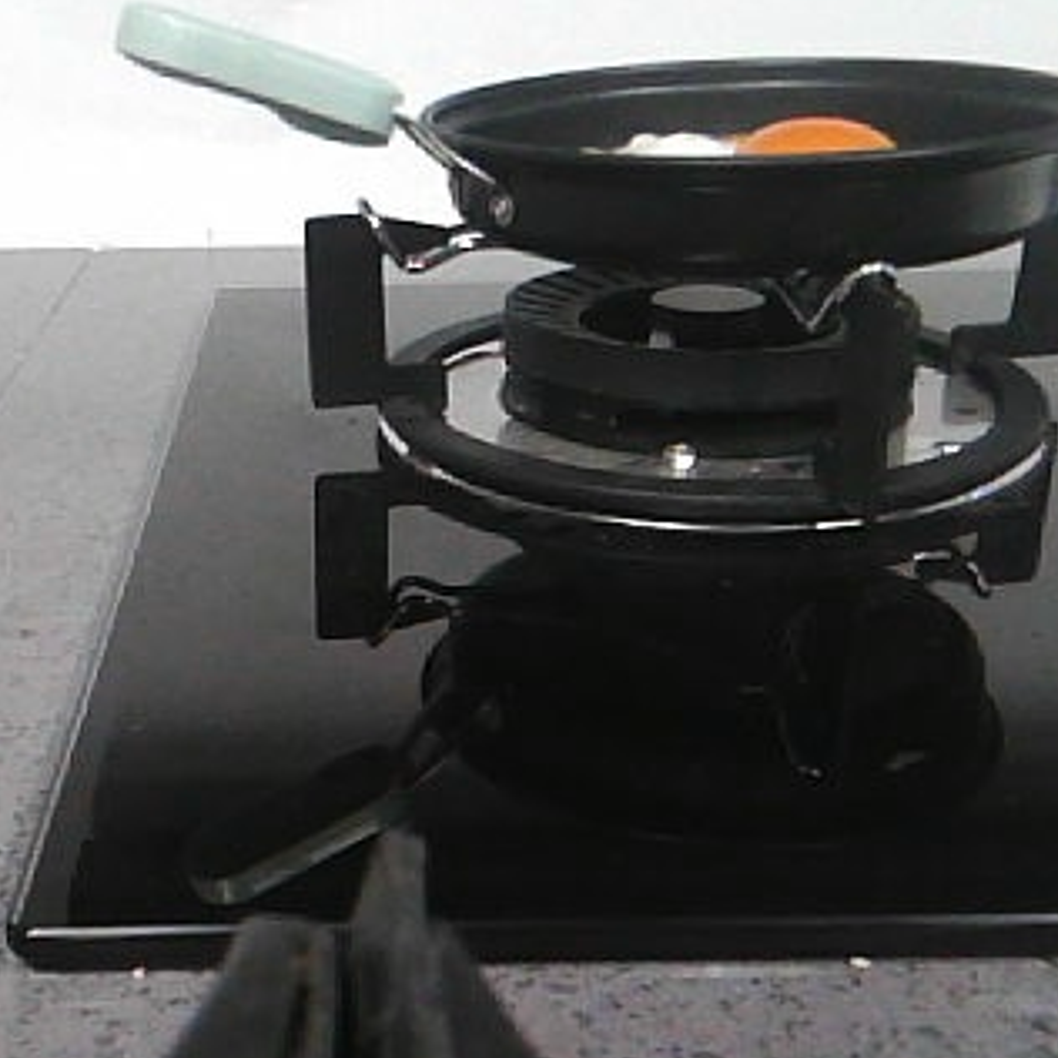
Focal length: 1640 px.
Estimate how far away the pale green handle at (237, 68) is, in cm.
35.0
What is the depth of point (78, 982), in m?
0.242
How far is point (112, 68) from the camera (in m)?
0.674
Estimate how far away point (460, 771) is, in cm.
28.8
